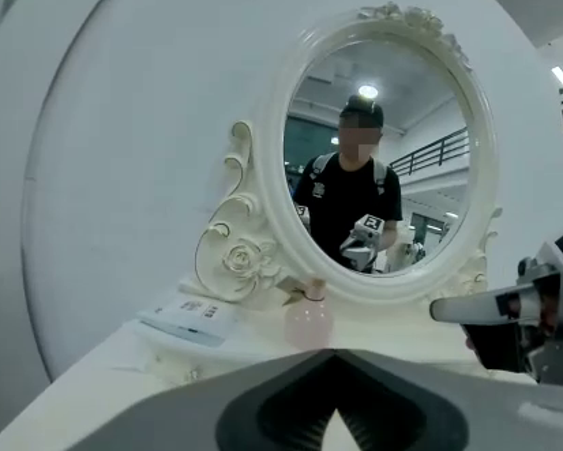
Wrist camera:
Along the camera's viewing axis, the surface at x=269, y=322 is 325 millimetres out.
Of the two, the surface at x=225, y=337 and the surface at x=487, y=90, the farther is the surface at x=487, y=90.
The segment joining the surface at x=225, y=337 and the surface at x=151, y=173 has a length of 340 millimetres.
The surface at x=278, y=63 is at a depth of 359 millimetres.
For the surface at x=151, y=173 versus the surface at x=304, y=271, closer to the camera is the surface at x=304, y=271.
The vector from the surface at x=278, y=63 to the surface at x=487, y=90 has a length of 519 millimetres.
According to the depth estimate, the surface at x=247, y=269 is 340 millimetres from the camera.
